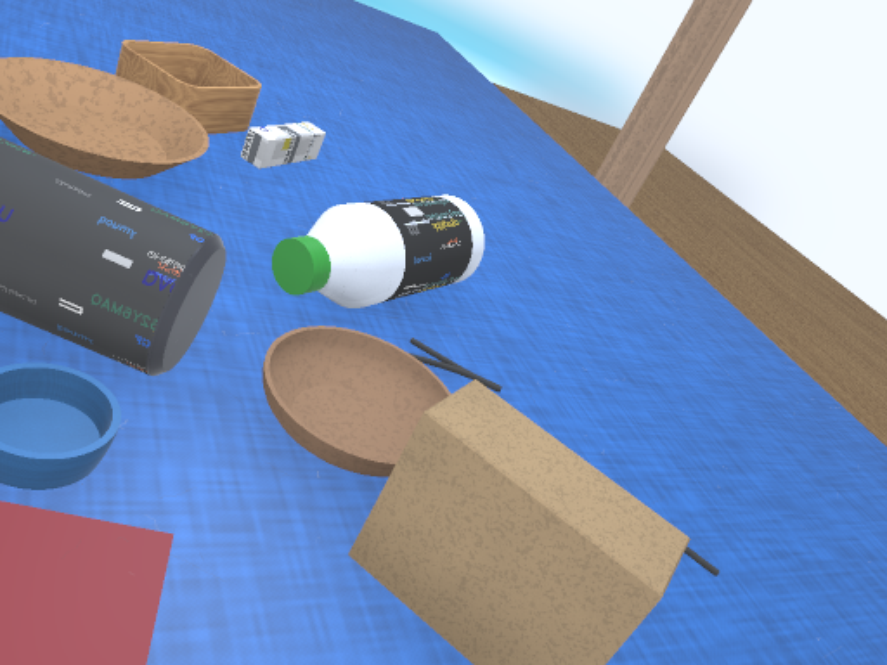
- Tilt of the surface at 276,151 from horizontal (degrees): 90°
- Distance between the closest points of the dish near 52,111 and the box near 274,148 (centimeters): 4.1 cm
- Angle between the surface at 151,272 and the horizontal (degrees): 46°
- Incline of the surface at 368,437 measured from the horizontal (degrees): 0°
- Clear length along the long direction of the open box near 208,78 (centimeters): 8.2 cm
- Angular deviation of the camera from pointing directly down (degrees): 63°
